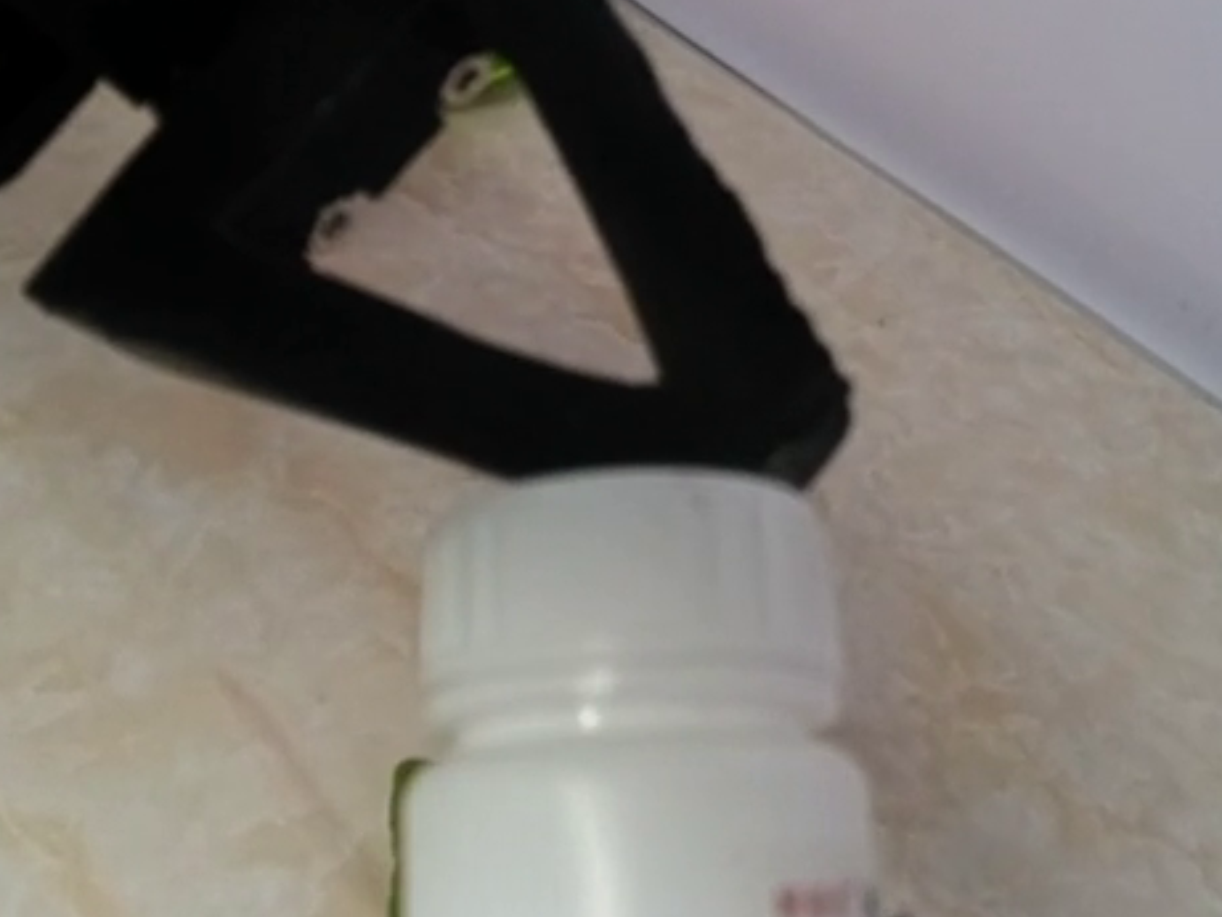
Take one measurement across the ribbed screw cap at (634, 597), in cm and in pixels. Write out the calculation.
Real size ≈ 2.7 cm
Edge pixels: (425, 597), (833, 597)
Apparent size = 833 - 425 = 408 px
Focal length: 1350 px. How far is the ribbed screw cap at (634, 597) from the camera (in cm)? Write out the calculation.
Depth = focal length × real size / apparent size = 1350 × 2.7 / 408 = 8.9 cm
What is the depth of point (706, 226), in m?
0.112
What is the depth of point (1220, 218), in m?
0.571
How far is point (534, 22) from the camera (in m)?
0.124
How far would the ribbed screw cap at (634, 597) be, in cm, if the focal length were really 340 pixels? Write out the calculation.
Depth = focal length × real size / apparent size = 340 × 2.7 / 408 = 2.3 cm
